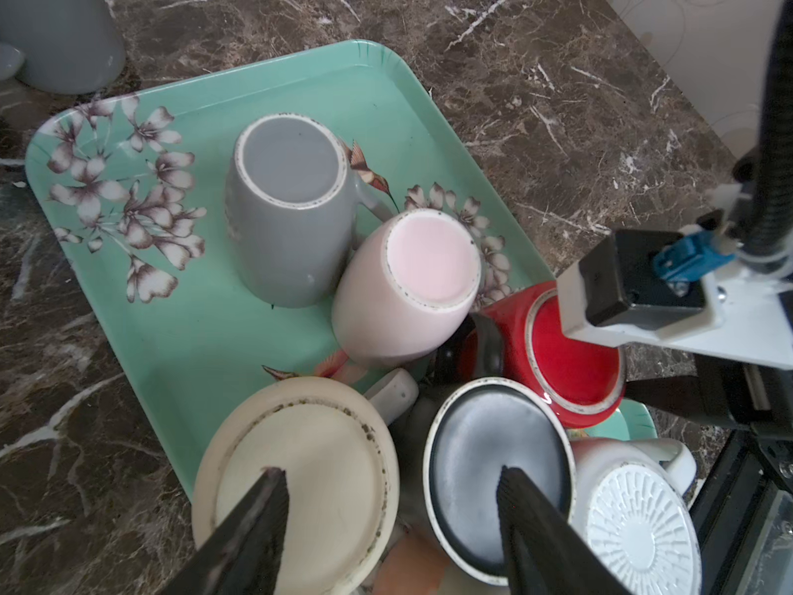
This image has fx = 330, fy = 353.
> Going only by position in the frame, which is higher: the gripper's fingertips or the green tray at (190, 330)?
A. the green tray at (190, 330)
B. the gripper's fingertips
A
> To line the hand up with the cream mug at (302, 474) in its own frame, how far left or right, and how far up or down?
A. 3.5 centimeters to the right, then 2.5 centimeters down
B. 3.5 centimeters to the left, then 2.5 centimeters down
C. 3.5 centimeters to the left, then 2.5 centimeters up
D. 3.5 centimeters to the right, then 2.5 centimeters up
B
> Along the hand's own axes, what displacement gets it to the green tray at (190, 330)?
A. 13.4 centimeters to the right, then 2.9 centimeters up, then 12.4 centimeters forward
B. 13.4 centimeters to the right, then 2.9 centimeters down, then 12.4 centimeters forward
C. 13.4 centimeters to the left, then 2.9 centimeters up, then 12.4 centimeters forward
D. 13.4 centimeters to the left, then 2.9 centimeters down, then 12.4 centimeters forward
D
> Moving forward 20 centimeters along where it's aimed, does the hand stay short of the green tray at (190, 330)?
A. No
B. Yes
A
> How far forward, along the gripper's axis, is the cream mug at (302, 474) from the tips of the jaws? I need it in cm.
2.2 centimeters.
